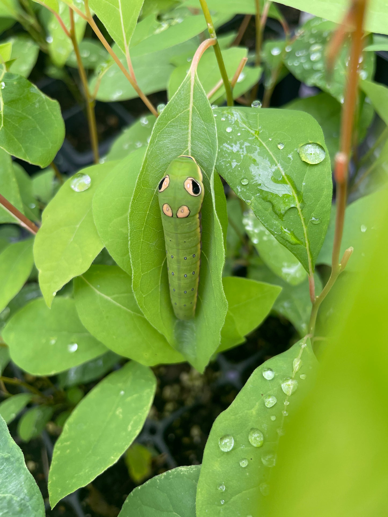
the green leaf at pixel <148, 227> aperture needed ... 2 centimetres
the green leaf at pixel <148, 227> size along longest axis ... 7 centimetres
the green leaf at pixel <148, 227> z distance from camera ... 12 centimetres
